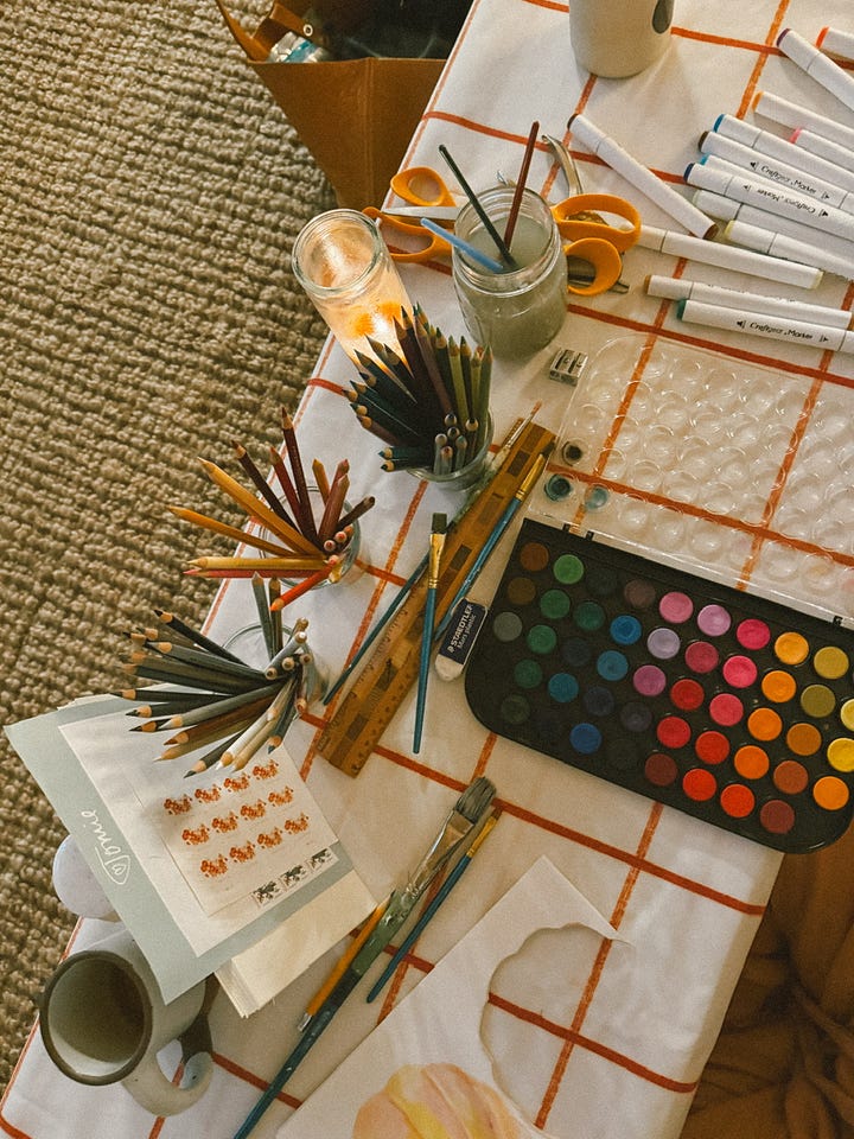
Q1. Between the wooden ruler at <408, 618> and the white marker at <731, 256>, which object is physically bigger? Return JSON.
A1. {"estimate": "wooden ruler"}

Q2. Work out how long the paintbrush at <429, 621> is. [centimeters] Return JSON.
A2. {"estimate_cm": 17.4}

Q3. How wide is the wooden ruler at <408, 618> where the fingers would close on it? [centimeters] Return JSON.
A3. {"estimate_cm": 2.9}

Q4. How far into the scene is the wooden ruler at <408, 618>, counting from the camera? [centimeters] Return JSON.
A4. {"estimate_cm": 109.0}

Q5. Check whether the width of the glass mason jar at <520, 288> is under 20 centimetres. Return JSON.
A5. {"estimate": true}

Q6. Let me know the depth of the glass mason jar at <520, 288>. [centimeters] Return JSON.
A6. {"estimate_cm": 103.3}

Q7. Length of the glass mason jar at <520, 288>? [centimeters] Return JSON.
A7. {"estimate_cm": 12.3}

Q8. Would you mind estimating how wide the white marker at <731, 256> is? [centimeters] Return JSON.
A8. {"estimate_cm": 1.7}

